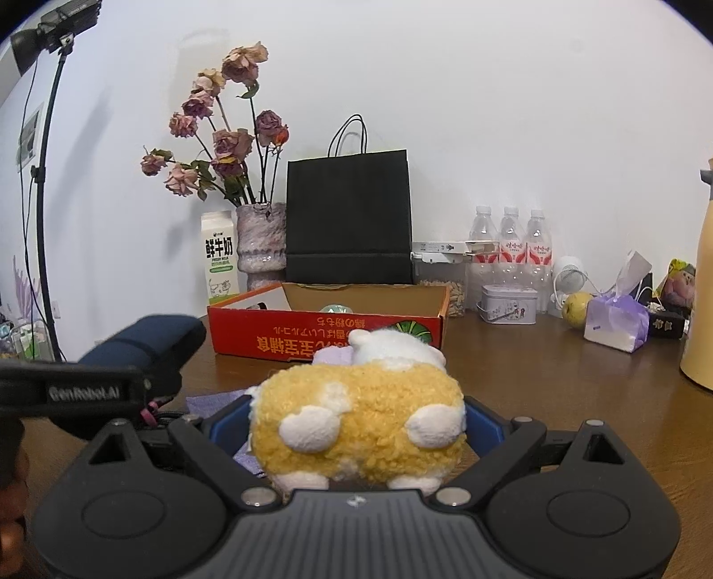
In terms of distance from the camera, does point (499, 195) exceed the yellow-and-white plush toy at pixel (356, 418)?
Yes.

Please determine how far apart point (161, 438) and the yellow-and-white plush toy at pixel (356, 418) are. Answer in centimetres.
Around 5.8 cm.

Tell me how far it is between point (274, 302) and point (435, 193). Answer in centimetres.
Around 40.8 cm.

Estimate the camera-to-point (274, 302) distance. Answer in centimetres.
Around 61.1 cm.

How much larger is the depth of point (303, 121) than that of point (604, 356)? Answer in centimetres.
Around 29.2 cm.

